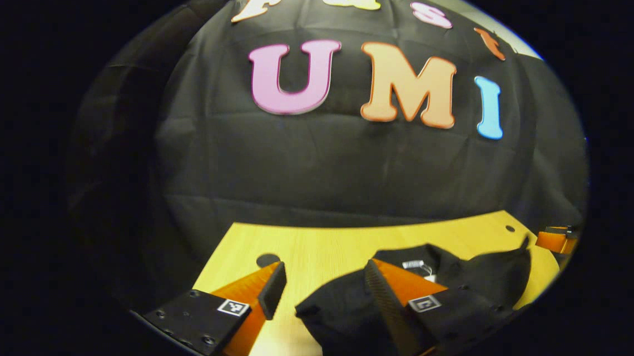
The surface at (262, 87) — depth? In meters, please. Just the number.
0.464

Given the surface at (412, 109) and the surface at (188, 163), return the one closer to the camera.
surface at (412, 109)

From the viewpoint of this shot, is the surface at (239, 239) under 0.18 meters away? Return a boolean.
false

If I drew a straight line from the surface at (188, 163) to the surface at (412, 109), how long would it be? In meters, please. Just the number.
0.788

